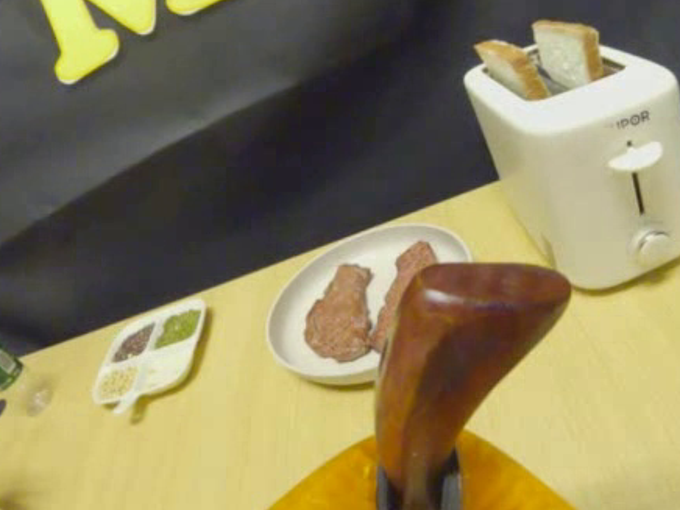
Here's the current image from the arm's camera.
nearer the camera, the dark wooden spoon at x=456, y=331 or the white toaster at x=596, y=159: the dark wooden spoon
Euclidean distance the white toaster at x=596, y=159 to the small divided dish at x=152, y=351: 50.8 cm
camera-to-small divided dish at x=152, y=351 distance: 55.2 cm
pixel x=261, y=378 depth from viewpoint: 44.9 cm
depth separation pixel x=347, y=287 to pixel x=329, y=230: 25.0 cm
